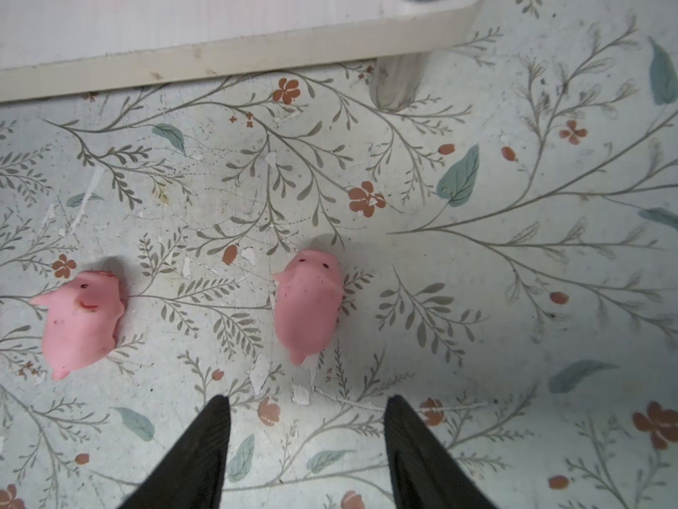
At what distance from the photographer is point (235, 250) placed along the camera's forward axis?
6.02 inches

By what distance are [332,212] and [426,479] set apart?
11.4 centimetres

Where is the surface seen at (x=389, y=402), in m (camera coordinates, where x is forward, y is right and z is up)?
(0.094, 0.015, -0.044)

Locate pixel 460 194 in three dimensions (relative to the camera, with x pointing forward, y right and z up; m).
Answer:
(0.156, 0.062, 0.030)

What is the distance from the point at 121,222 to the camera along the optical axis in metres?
0.154

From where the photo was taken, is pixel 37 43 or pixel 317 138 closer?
pixel 37 43

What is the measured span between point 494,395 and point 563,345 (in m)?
0.040

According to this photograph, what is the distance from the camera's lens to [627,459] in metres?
0.145

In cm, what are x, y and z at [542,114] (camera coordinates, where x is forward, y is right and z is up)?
(16.0, 10.5, 6.9)

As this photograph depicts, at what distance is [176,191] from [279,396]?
121mm

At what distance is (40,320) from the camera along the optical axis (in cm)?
14.8

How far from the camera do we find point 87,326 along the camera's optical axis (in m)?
0.126

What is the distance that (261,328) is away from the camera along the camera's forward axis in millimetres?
149

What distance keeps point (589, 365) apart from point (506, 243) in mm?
63

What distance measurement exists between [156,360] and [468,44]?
23.6cm

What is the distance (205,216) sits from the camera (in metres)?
0.154

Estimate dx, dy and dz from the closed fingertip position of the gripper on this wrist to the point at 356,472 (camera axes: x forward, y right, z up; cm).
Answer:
(4.9, 1.9, -5.1)

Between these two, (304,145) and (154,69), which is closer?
(154,69)

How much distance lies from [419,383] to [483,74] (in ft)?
0.513

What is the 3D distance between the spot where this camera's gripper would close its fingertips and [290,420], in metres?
0.061

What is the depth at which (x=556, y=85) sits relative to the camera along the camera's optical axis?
16.1 centimetres

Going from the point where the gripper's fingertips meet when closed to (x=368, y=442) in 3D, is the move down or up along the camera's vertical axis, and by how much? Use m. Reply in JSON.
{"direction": "down", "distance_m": 0.038}

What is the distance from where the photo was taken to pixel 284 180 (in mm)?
156

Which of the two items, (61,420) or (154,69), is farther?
(61,420)

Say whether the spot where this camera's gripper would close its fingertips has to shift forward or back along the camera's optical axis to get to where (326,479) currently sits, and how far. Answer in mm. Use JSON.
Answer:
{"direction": "forward", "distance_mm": 48}
